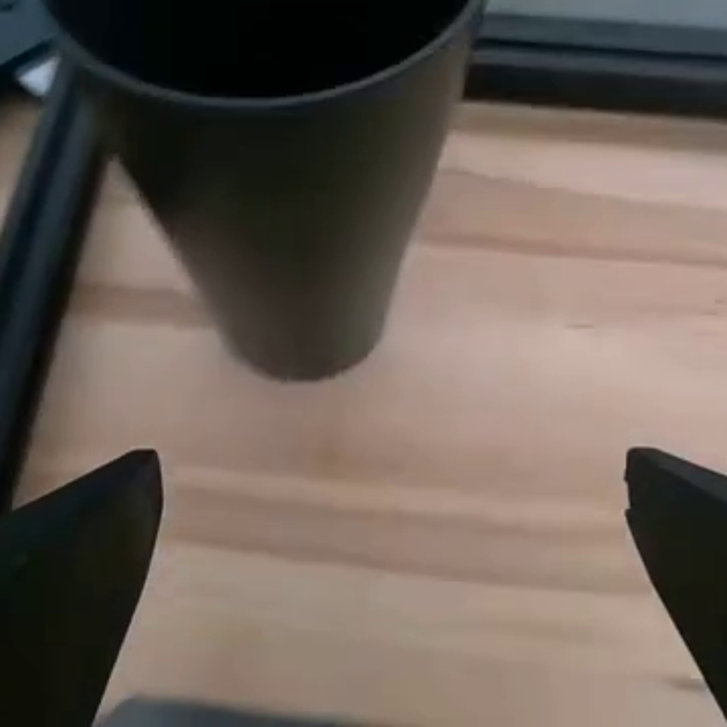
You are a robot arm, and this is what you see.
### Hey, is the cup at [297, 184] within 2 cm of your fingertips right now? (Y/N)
N

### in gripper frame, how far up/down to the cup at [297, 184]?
4.6 cm up

